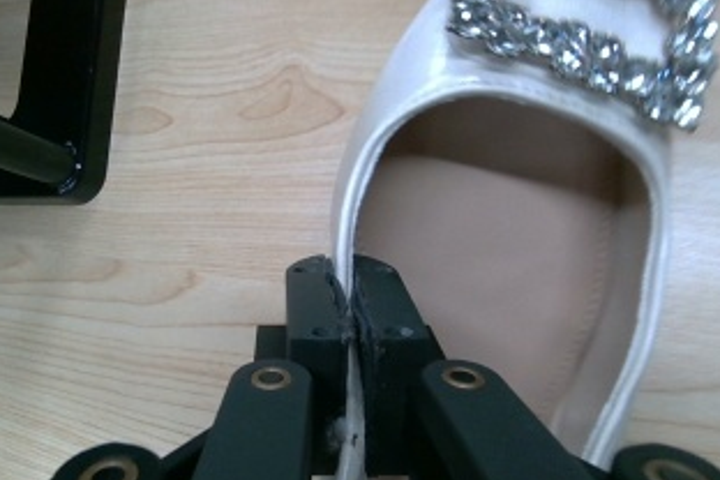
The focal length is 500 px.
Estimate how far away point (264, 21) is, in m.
0.18
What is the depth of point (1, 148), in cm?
16.2
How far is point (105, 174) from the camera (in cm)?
19.8
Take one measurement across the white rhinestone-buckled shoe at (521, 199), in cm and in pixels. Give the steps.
Physical span: about 8.1 cm
Endpoints: (345, 159), (665, 232)
Span in pixels = sqrt((665 - 345)^2 + (232 - 159)^2) = 328 px
